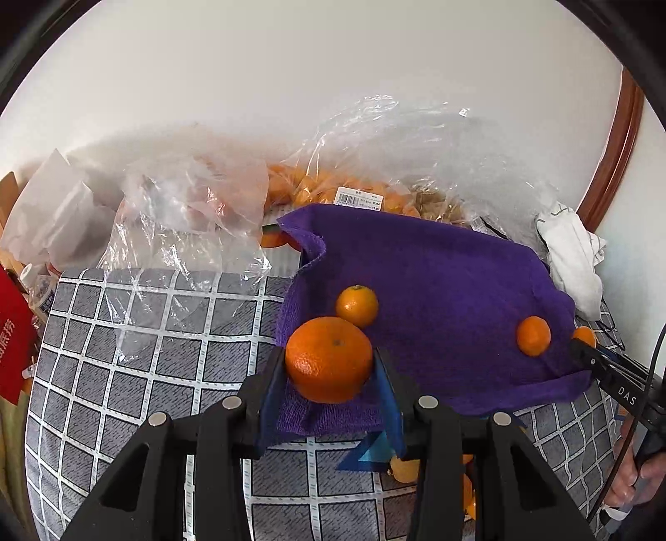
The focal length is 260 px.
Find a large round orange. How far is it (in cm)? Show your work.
Position in the image: (327, 353)
Endpoints: (285, 360), (372, 360)
Size in pixels = 372 - 285 = 87 px
Physical size ≈ 3.8 cm
Distance from the camera = focal length * physical size / size in pixels = 260 * 3.8 / 87 = 11.4 cm
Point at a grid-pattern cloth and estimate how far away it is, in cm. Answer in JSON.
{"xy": [204, 359], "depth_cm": 17.5}
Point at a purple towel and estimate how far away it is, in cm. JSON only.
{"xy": [454, 290], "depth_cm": 25.3}
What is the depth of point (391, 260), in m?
0.266
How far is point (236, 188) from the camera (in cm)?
24.0
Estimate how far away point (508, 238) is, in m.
0.309
